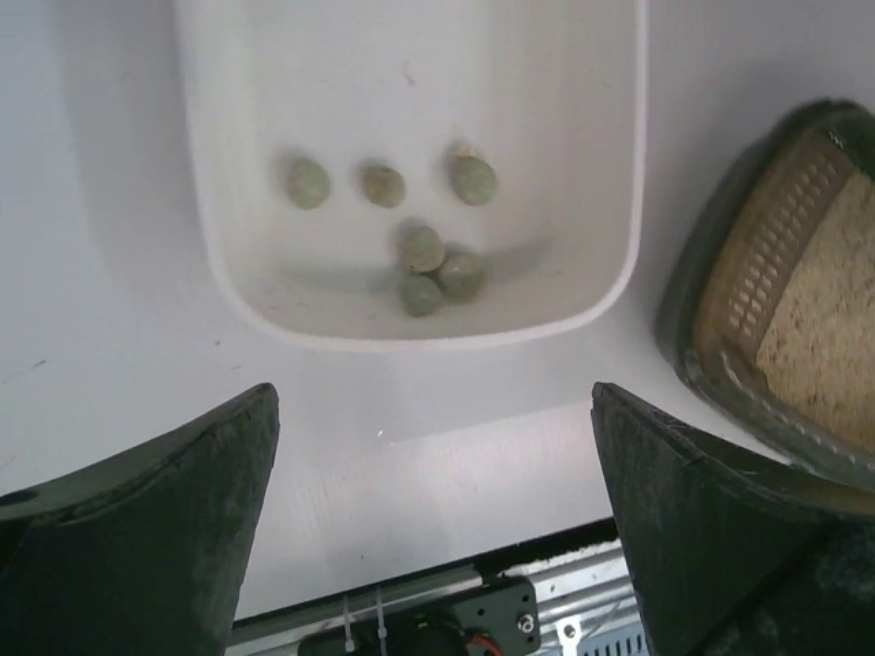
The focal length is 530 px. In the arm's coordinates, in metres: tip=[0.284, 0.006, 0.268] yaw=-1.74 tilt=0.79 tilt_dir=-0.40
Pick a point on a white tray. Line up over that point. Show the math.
White tray: at (345, 82)
Where the gripper would land: (365, 320)
Error right in the image ≈ -0.009 m
Error up in the image ≈ 0.167 m
Image right, in the arm's axes = (cos(yaw), sin(yaw)) = (cos(-1.74), sin(-1.74)) = (-0.168, -0.986)
Image up, in the arm's axes = (-sin(yaw), cos(yaw)) = (0.986, -0.168)
Move = error right × image right + error up × image up = -0.009 × (-0.168, -0.986) + 0.167 × (0.986, -0.168) = (0.166, -0.019) m
Goal = tip + move = (0.284, 0.006) + (0.166, -0.019) = (0.450, -0.013) m
Distance to move = √(0.166² + (-0.019)²) = 0.167 m
Lined up to begin with (within 0.02 m)? 0.167 ≥ 0.02, so no
